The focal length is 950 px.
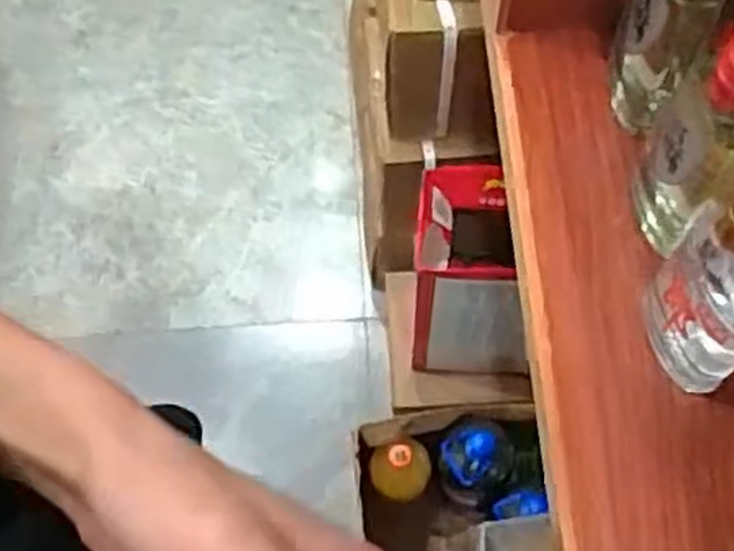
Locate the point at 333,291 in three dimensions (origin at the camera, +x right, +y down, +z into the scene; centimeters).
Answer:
(-5.9, 2.8, 169.2)

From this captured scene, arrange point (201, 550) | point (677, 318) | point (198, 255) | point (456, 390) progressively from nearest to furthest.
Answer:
point (201, 550) → point (677, 318) → point (456, 390) → point (198, 255)

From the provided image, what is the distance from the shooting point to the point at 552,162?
0.57 meters

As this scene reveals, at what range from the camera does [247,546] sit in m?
0.27

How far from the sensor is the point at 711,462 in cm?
49.4

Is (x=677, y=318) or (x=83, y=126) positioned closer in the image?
(x=677, y=318)

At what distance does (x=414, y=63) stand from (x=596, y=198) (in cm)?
54.3

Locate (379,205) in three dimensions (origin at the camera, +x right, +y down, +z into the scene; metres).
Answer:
(0.019, -0.106, 1.458)

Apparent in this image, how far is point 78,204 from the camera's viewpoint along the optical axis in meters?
1.74

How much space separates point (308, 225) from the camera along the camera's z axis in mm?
1723

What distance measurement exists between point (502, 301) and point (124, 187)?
869 mm

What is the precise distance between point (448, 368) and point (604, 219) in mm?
859

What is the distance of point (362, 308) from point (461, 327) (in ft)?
1.50

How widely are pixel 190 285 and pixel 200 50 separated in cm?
45.9

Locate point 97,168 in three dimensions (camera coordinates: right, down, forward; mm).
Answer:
(-485, -191, 1750)

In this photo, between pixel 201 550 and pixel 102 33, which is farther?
pixel 102 33

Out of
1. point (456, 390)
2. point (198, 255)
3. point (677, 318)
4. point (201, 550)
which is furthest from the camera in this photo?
point (198, 255)

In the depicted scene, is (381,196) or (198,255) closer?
(381,196)

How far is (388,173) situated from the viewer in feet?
4.65

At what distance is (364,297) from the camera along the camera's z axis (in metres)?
1.67

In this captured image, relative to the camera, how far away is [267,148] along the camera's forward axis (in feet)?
5.80

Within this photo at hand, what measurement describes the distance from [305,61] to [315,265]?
15.81 inches

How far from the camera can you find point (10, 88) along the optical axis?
185.8cm
